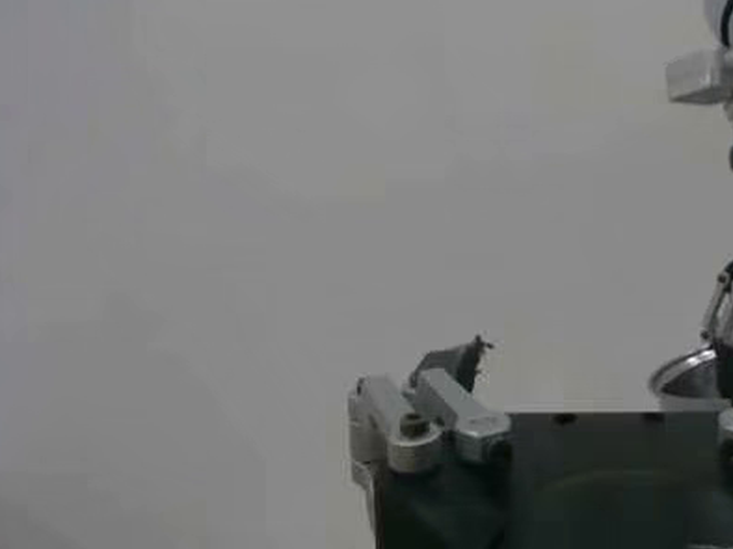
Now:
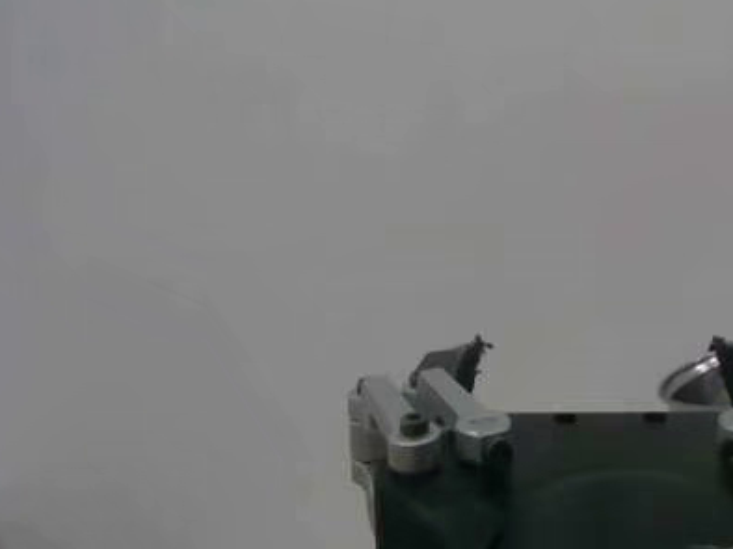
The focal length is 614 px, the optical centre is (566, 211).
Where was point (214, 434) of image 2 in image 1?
[204, 417]
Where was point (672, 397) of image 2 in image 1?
[662, 389]
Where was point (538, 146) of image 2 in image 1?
[536, 136]
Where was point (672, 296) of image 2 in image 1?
[667, 291]
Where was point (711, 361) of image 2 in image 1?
[702, 355]
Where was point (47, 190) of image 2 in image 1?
[40, 168]
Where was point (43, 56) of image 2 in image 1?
[38, 33]
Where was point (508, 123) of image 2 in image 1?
[506, 113]
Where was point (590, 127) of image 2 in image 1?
[589, 119]
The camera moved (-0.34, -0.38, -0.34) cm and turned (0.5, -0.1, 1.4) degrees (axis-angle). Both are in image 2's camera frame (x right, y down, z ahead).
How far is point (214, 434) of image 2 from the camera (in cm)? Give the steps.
Match in image 1: (204, 417)
Lens distortion: small
Without the rotation = (204, 417) rotated by (-0.5, 0.1, -1.4) degrees = (210, 432)
Parallax in x = 210 − 214 = -4 px, too small to triangulate
Depth by eye ≈ 61.8 cm
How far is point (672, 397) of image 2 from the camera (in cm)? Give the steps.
Match in image 1: (662, 389)
Lens distortion: small
Without the rotation = (662, 389) rotated by (-0.5, 0.1, -1.4) degrees = (668, 392)
Parallax in y = 392 − 397 = -5 px, too small to triangulate
Depth by eye ≈ 44.4 cm
